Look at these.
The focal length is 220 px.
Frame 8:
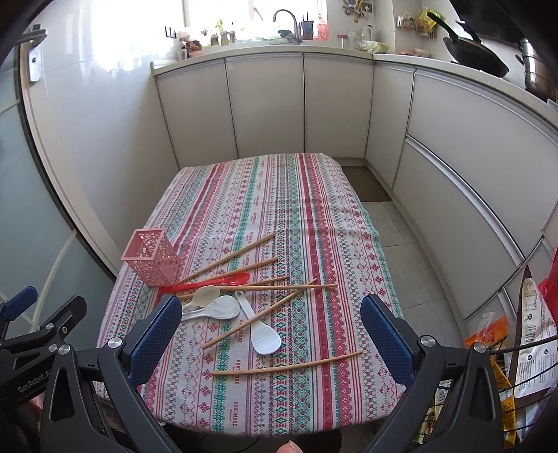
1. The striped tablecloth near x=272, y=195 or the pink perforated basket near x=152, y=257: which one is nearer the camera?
pink perforated basket
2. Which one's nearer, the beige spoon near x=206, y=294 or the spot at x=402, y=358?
spot at x=402, y=358
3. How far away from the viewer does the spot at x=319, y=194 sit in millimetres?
584
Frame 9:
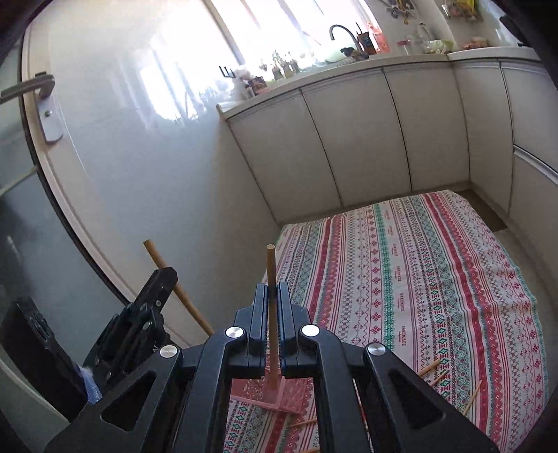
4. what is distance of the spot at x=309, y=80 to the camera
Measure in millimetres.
757
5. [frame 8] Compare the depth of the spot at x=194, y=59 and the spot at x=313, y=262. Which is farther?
spot at x=194, y=59
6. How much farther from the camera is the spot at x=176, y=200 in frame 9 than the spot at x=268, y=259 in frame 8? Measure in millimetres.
189
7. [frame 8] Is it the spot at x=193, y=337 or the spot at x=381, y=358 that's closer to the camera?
spot at x=381, y=358
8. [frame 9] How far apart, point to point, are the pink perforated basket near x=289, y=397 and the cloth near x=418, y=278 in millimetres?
316
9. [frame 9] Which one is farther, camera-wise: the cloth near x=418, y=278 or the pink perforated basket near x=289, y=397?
cloth
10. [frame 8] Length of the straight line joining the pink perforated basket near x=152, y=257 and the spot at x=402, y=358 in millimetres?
364
